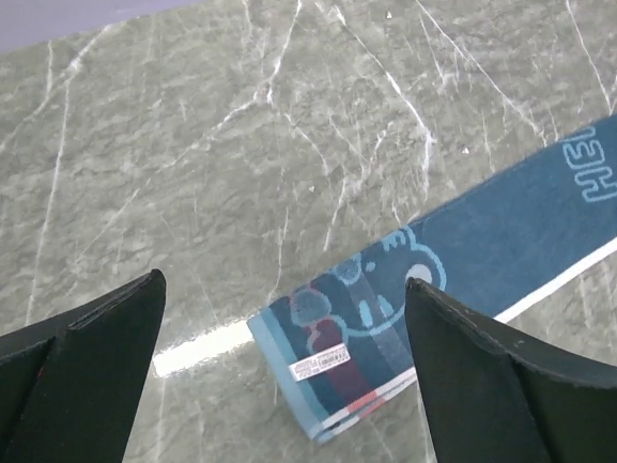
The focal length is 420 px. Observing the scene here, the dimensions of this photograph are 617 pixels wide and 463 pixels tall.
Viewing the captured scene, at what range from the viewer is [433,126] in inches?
18.53

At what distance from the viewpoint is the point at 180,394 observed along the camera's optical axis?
0.364 metres

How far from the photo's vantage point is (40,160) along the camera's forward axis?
41.8 centimetres

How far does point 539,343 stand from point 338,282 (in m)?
0.303

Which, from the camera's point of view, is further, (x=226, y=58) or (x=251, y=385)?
(x=226, y=58)

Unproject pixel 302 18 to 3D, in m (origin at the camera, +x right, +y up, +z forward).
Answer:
(-0.008, 0.254, 0.500)

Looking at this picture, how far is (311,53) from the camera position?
19.14 inches

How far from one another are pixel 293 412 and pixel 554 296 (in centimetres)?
28.3

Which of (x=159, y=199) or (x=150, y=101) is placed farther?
(x=150, y=101)

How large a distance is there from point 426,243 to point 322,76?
0.728 feet

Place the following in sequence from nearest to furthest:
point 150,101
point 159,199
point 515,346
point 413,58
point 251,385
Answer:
point 515,346 → point 251,385 → point 159,199 → point 150,101 → point 413,58

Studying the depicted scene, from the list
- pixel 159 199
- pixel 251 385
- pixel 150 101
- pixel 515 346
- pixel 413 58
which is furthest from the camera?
pixel 413 58

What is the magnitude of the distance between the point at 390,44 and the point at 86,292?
43.0cm

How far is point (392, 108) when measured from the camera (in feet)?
1.552

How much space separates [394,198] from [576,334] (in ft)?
0.733

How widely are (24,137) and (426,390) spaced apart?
46.9 cm

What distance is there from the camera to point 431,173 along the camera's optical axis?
45.3 cm

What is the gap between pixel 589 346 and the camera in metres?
0.410

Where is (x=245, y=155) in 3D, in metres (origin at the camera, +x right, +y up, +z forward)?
(-0.066, 0.080, 0.440)

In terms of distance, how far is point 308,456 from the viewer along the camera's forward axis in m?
0.359

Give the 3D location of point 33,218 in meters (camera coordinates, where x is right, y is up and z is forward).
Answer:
(-0.268, 0.013, 0.399)

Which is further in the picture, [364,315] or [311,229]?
[311,229]

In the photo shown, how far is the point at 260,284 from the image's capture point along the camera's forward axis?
400 millimetres
